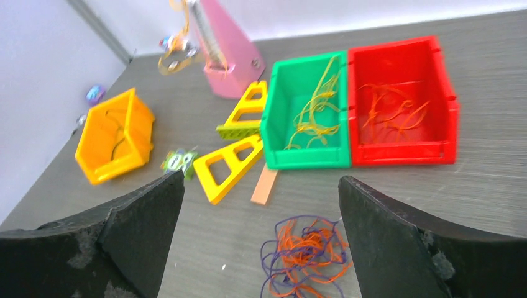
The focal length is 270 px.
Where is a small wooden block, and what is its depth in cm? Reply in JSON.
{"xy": [268, 176], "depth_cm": 41.3}
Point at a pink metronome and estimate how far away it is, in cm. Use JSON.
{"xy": [229, 51], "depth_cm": 50.4}
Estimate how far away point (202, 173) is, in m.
0.458
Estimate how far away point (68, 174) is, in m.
0.623
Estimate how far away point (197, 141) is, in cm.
53.1
